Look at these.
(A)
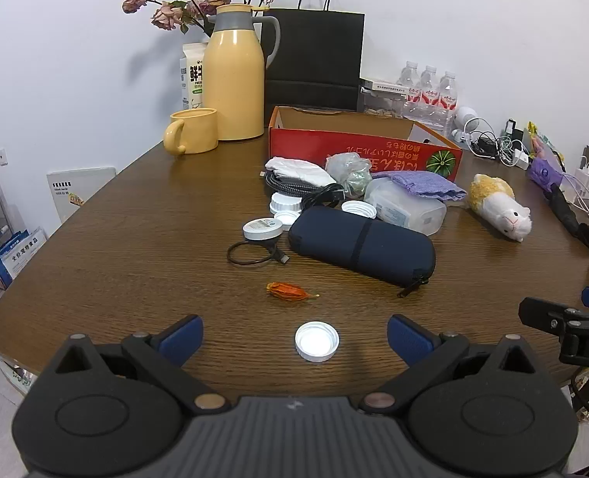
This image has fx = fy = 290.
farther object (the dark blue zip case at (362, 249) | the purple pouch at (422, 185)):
the purple pouch
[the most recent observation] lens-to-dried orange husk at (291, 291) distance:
9 inches
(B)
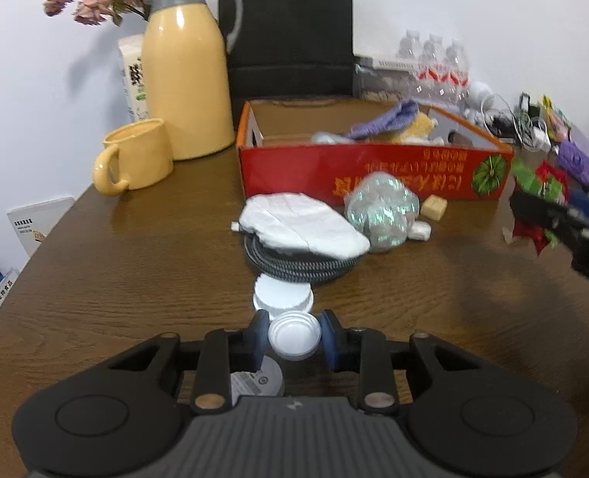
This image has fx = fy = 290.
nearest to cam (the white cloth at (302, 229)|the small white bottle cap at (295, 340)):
the small white bottle cap
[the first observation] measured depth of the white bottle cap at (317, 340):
7 inches
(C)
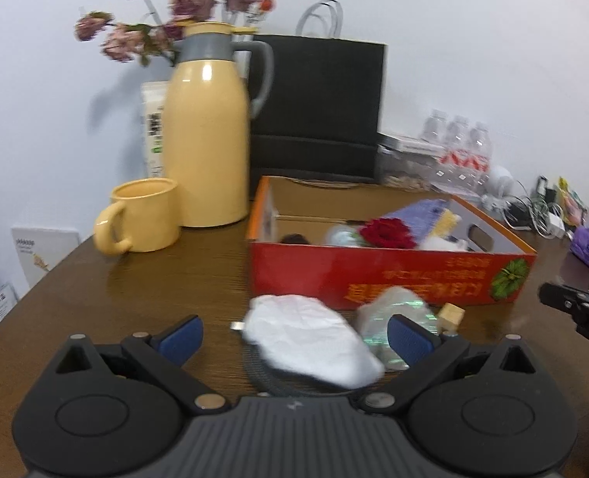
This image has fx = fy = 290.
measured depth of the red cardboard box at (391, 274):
10 inches
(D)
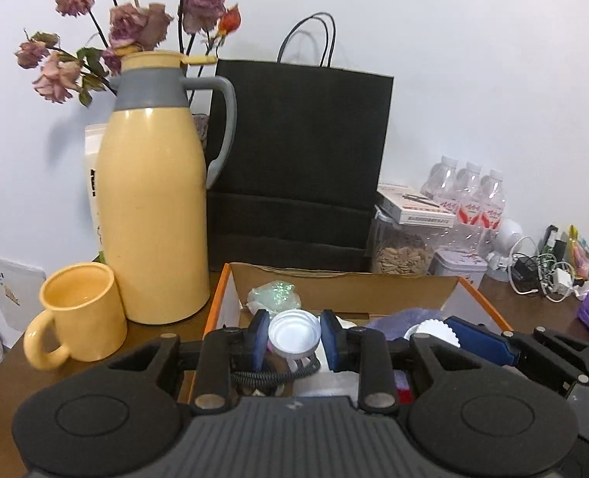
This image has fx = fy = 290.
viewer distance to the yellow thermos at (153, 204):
11 inches
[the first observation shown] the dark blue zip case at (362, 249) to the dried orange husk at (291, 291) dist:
3 inches
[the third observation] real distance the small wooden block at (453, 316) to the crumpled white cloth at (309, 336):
6 inches
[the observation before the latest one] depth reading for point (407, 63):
21 inches
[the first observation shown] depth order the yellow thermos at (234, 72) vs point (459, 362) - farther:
the yellow thermos at (234, 72)
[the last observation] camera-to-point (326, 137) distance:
15 inches
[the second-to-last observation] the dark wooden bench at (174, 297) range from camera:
11 inches
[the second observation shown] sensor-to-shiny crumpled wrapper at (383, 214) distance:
8 inches
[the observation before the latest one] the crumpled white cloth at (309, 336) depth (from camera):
8 inches
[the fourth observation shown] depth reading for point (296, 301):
13 inches
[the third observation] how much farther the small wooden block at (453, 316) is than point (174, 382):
7 inches
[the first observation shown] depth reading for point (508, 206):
12 inches
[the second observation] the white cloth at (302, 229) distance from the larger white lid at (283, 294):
2 inches
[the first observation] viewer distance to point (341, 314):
9 inches
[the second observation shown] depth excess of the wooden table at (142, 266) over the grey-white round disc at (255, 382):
4 inches
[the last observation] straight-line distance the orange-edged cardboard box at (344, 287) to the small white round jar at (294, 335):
9 inches
